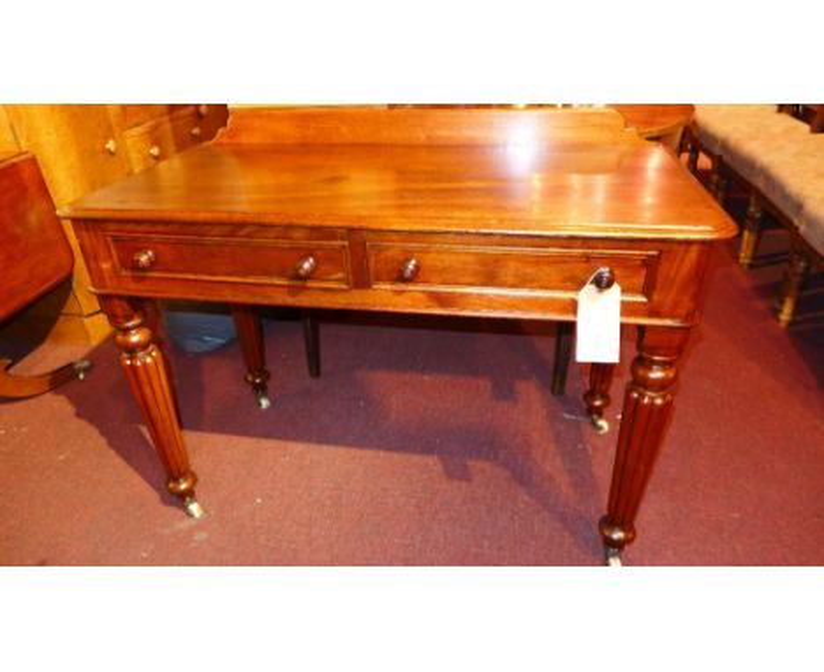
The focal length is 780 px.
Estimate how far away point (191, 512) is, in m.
1.61
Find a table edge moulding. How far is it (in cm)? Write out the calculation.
Location: (412, 243)
Endpoints: (74, 227), (735, 233)
Span in pixels = √((735 - 74)² + (233 - 227)²) = 661 px
Actual span ≈ 106.6 cm
Distance = focal length · actual span / span in pixels = 780 · 106.6 / 661 = 125.8 cm
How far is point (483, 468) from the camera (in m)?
1.72
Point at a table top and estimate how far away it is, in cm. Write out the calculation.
Location: (426, 190)
Endpoints: (62, 211), (728, 217)
Span in pixels = √((728 - 62)² + (217 - 211)²) = 666 px
Actual span ≈ 108.9 cm
Distance = focal length · actual span / span in pixels = 780 · 108.9 / 666 = 127.5 cm
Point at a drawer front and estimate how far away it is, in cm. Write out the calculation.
Location: (502, 268)
Endpoints: (368, 261), (650, 271)
Span in pixels = √((650 - 368)² + (271 - 261)²) = 282 px
Actual span ≈ 42.6 cm
Distance = focal length · actual span / span in pixels = 780 · 42.6 / 282 = 117.8 cm
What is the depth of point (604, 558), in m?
1.47
